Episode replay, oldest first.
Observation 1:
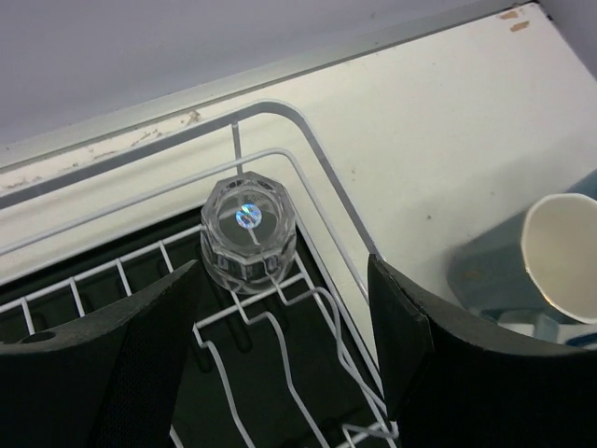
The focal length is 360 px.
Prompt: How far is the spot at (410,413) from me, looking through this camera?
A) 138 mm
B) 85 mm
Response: B

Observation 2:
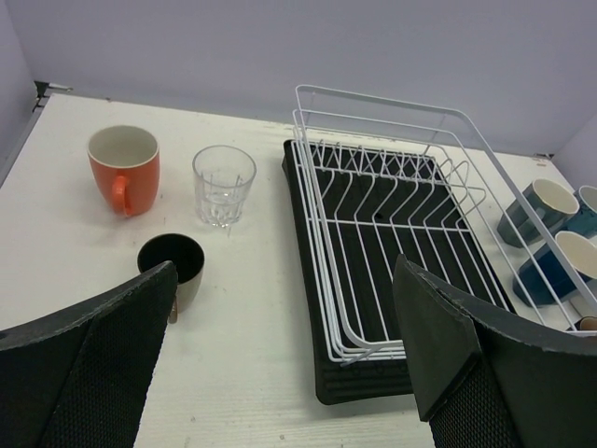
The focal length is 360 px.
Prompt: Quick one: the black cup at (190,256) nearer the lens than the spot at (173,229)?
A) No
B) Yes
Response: B

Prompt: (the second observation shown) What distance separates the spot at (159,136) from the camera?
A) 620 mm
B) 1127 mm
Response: A

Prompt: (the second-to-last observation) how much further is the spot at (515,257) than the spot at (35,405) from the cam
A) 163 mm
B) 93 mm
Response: A

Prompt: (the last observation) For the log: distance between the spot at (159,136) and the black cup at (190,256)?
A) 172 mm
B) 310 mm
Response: B

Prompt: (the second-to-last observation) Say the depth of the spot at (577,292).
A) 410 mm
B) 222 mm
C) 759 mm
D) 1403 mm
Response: B

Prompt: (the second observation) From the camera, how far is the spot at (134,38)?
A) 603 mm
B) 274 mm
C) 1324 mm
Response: A

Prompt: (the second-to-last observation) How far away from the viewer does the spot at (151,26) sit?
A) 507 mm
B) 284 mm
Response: B

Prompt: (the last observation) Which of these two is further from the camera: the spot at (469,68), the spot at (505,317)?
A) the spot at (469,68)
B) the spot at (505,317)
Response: A

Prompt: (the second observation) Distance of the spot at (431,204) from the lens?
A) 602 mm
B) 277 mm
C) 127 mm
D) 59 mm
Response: A

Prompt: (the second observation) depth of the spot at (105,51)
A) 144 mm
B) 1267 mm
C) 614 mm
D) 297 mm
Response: C

